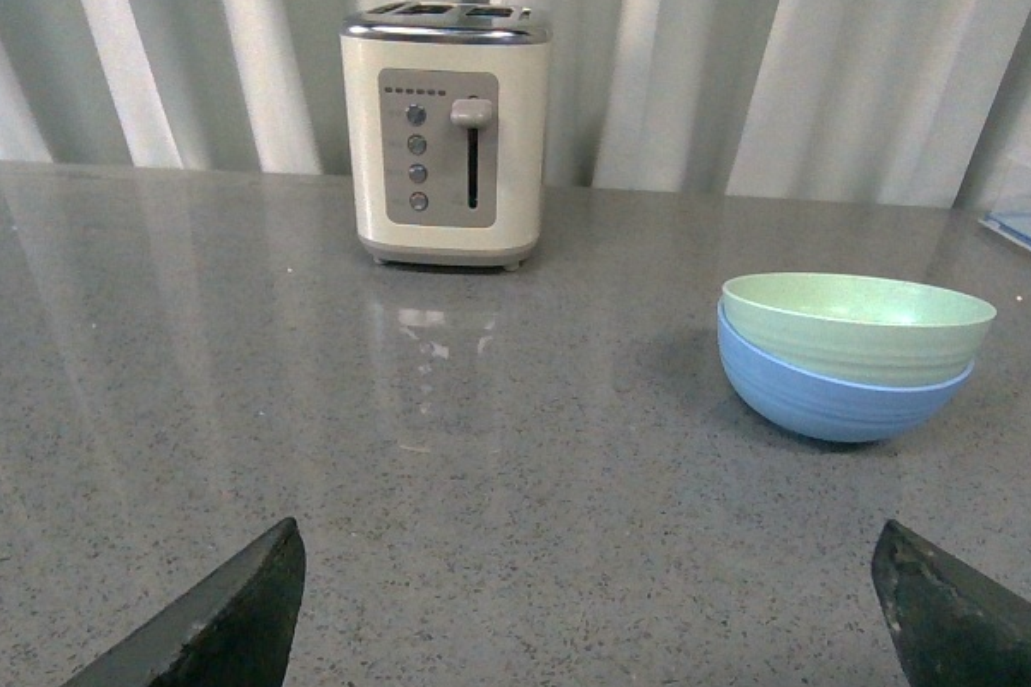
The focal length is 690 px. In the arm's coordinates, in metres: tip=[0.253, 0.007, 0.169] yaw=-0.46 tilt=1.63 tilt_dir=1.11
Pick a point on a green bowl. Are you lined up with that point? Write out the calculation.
Green bowl: at (858, 329)
Spot straight below the gripper: below the picture
Offset right in the picture ≈ 0.148 m
Offset up in the picture ≈ 0.211 m
Picture right, in the arm's axes = (cos(yaw), sin(yaw)) = (cos(-0.46), sin(-0.46)) = (0.896, -0.444)
Picture up, in the arm's axes = (-sin(yaw), cos(yaw)) = (0.444, 0.896)
Move = offset right · picture right + offset up · picture up = 0.148 · (0.896, -0.444) + 0.211 · (0.444, 0.896) = (0.226, 0.123) m
Goal = tip + move = (0.253, 0.007) + (0.226, 0.123) = (0.479, 0.130) m
Length of the move = √(0.226² + 0.123²) = 0.257 m
Lined up (within 0.02 m)? 0.257 ≥ 0.02, so no
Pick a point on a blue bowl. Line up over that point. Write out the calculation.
Blue bowl: at (817, 406)
Spot straight below the gripper: below the picture
Offset right in the picture ≈ 0.143 m
Offset up in the picture ≈ 0.222 m
Picture right, in the arm's axes = (cos(yaw), sin(yaw)) = (cos(-0.46), sin(-0.46)) = (0.896, -0.444)
Picture up, in the arm's axes = (-sin(yaw), cos(yaw)) = (0.444, 0.896)
Move = offset right · picture right + offset up · picture up = 0.143 · (0.896, -0.444) + 0.222 · (0.444, 0.896) = (0.227, 0.135) m
Goal = tip + move = (0.253, 0.007) + (0.227, 0.135) = (0.480, 0.142) m
Length of the move = √(0.227² + 0.135²) = 0.264 m
Lined up before moving (within 0.02 m)? 0.264 ≥ 0.02, so no
